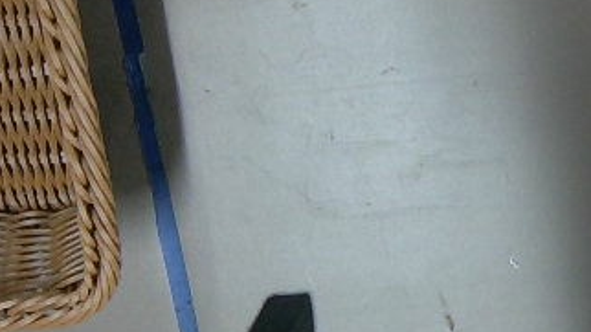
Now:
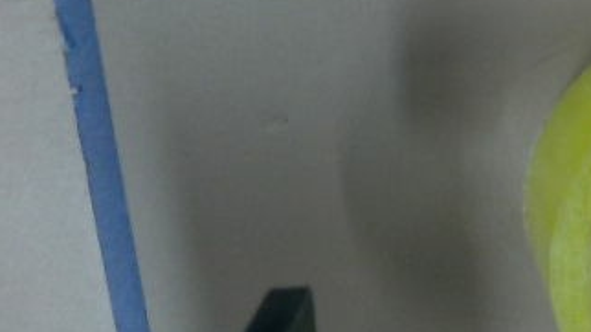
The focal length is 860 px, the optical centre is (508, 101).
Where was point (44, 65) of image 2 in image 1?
out of view
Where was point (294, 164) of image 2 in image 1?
out of view
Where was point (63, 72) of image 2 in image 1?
out of view
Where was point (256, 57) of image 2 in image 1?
out of view
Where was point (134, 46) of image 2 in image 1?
out of view
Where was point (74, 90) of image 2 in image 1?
out of view
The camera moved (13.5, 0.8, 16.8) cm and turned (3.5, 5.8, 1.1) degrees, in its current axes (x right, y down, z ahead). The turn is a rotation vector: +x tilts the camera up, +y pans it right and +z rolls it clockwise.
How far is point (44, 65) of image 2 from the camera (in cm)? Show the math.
Match in image 1: out of view, so can't triangulate
Depth by eye ≈ 23.5 cm
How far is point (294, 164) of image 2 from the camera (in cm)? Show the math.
Match in image 1: out of view, so can't triangulate
Depth by eye ≈ 25.0 cm
